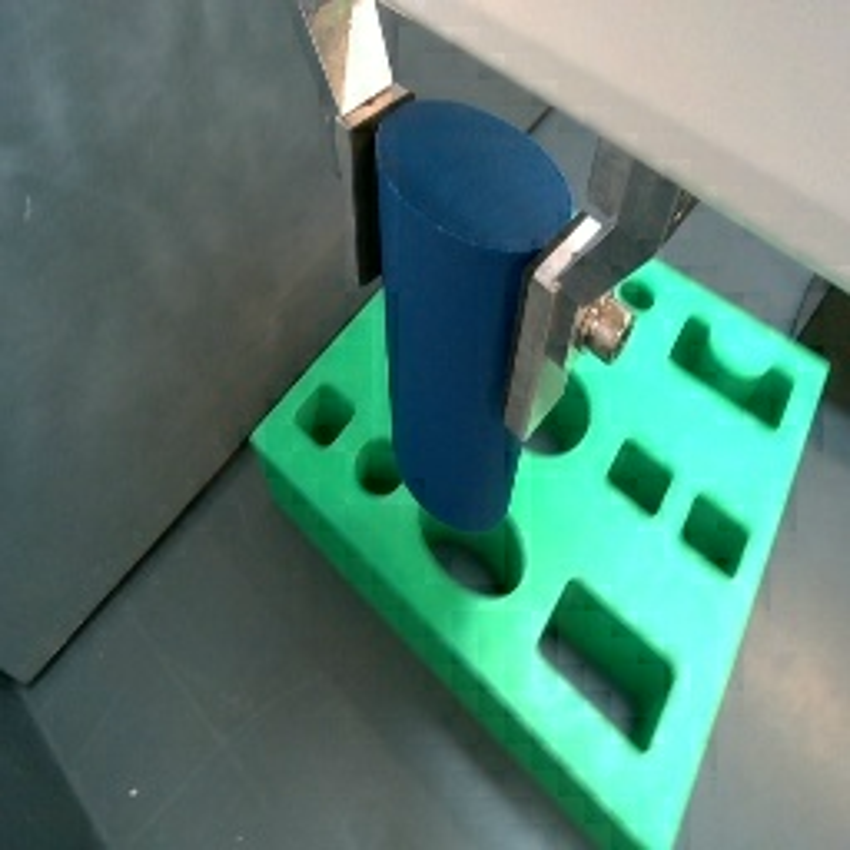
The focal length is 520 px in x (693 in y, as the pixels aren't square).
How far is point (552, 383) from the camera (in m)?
0.14
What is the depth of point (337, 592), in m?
0.28
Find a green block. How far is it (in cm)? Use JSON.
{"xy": [599, 629], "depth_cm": 24.5}
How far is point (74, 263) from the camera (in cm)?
26.8
